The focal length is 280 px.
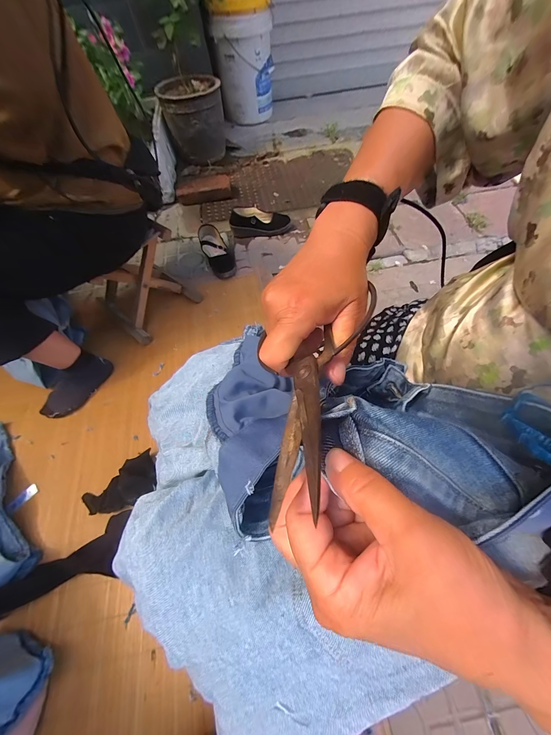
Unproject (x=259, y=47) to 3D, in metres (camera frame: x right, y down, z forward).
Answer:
(-0.065, -1.489, 1.383)

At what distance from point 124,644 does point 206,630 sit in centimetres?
51.1

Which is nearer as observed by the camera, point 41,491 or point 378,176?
point 378,176

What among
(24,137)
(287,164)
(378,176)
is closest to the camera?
(378,176)

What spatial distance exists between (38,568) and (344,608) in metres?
0.736

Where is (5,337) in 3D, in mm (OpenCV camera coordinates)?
(-603, -63, 658)

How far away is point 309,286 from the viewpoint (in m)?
0.204

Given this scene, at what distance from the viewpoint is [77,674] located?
486 mm

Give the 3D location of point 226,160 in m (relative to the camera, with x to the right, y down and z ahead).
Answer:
(-0.243, -1.048, 1.489)

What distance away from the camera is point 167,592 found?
0.668 feet

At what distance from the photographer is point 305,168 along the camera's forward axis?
1417 millimetres

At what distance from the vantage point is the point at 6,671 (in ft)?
1.427

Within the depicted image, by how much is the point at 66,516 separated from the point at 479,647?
31.41 inches

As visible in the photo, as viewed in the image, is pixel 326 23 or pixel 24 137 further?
pixel 326 23

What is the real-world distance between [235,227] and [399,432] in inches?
44.07

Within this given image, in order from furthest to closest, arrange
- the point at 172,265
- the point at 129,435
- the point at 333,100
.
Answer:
the point at 333,100 → the point at 172,265 → the point at 129,435

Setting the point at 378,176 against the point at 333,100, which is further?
the point at 333,100

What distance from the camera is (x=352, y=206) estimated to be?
0.229 metres

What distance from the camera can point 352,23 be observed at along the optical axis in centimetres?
171.2

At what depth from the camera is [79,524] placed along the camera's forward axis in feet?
2.025

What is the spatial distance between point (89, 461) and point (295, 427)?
0.735 metres

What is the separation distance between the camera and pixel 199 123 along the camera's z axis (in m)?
1.310

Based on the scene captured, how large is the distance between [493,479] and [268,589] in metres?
0.158
